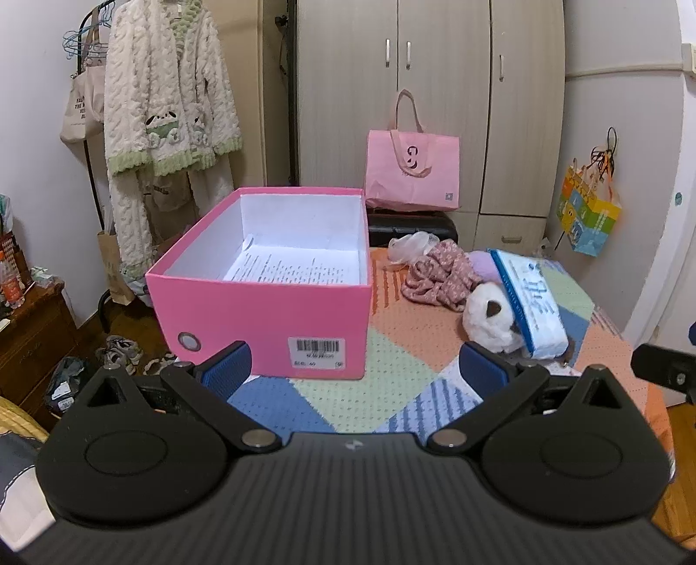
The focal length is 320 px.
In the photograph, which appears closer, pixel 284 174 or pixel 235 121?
pixel 235 121

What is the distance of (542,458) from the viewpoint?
4.6 cm

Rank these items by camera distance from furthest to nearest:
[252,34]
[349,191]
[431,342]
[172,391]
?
[252,34]
[349,191]
[431,342]
[172,391]

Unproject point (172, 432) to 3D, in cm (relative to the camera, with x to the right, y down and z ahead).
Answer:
(-3.8, 3.4, 5.4)

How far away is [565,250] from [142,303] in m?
2.001

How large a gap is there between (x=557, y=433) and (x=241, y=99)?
1367mm

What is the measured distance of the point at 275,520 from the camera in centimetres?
3.7

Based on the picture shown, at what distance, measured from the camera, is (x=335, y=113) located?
3.465ft

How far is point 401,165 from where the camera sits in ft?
3.401

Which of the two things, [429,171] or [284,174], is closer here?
[429,171]

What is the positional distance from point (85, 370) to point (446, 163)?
1.297 m

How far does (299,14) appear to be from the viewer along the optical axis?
2.869 ft

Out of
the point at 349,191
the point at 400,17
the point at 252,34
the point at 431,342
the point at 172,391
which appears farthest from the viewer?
the point at 252,34

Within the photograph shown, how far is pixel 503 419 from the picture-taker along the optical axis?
0.208ft

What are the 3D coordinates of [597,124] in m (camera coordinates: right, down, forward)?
(0.874, -0.512, 0.822)

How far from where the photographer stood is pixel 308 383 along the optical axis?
11.87 inches

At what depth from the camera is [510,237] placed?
1276 millimetres

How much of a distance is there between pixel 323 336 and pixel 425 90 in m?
1.044

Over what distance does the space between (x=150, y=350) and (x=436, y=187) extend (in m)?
1.310

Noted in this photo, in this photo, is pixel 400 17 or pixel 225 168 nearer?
pixel 400 17

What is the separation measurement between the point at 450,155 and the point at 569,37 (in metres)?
0.838

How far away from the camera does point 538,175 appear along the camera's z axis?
113.9 centimetres

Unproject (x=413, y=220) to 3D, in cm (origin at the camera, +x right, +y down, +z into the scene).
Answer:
(20.6, -16.2, 106.0)
